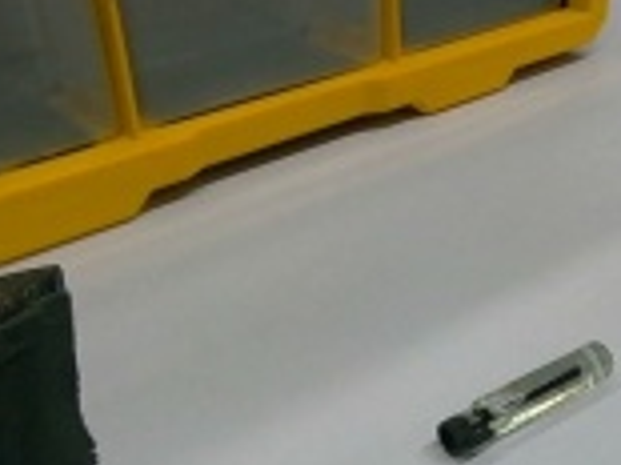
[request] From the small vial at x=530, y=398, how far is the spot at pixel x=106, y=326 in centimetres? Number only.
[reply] 12.3
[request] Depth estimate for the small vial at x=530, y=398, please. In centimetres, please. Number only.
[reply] 20.6
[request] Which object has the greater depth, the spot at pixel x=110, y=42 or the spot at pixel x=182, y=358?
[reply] spot at pixel x=110, y=42
